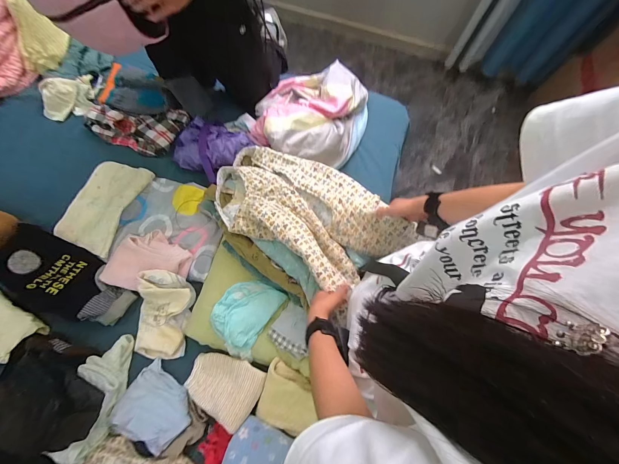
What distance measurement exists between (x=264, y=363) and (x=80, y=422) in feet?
1.385

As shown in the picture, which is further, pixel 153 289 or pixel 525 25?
pixel 525 25

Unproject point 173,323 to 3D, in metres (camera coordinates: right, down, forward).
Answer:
(-0.376, 0.252, 0.782)

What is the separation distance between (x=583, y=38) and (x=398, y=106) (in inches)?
47.15

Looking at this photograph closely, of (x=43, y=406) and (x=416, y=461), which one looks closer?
(x=416, y=461)

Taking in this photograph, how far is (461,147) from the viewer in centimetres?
160.1

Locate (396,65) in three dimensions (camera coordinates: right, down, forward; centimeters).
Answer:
(58.1, -110.6, 188.0)

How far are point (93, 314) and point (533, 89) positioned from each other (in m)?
2.363

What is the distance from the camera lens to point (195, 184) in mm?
905

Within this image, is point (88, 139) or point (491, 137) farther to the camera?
point (491, 137)

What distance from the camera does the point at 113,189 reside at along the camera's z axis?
0.913 metres

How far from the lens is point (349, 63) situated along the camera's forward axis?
1.847 m

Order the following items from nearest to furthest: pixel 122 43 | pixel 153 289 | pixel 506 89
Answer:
pixel 122 43
pixel 153 289
pixel 506 89

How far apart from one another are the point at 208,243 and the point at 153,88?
0.647 metres

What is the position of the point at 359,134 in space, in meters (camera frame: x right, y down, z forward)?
(0.183, -0.355, 1.026)

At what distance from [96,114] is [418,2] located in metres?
1.753

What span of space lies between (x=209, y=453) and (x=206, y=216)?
62.3 cm

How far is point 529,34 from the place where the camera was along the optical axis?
5.028ft

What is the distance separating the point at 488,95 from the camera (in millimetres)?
1742

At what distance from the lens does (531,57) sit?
1603mm

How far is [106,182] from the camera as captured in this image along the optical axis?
0.915 metres

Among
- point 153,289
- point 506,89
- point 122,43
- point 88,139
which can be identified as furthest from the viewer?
point 506,89

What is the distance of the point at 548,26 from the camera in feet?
4.802
